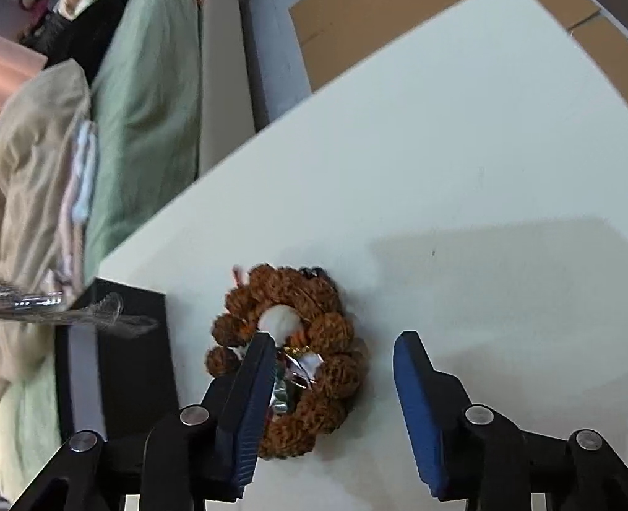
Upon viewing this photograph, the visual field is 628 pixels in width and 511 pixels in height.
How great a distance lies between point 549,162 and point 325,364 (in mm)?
121

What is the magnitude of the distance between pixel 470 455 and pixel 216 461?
53mm

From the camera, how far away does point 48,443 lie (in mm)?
410

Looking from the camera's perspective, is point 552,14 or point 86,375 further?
point 552,14

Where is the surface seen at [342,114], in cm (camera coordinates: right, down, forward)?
(1.5, -7.8, 20.2)

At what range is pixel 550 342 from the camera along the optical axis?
0.115 meters

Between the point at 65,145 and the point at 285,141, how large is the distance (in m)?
0.501

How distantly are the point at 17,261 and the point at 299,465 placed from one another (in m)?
0.525

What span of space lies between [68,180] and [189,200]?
365 millimetres

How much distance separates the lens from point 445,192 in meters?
0.155

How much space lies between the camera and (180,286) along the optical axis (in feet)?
0.855

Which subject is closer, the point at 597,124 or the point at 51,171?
the point at 597,124

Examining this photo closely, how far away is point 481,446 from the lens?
0.222ft

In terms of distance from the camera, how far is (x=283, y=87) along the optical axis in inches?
38.61

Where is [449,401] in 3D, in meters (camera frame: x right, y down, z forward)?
(0.032, 0.035, 0.082)

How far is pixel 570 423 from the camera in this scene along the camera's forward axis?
0.103m

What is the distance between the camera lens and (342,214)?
0.188m

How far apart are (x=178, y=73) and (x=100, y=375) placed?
0.657 m

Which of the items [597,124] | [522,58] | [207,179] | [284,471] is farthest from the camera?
[207,179]

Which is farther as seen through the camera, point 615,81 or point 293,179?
point 615,81

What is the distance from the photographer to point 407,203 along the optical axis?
0.166 metres

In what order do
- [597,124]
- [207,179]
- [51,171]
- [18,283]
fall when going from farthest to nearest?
1. [51,171]
2. [18,283]
3. [207,179]
4. [597,124]

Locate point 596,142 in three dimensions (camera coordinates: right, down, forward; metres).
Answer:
(0.110, -0.044, 0.114)
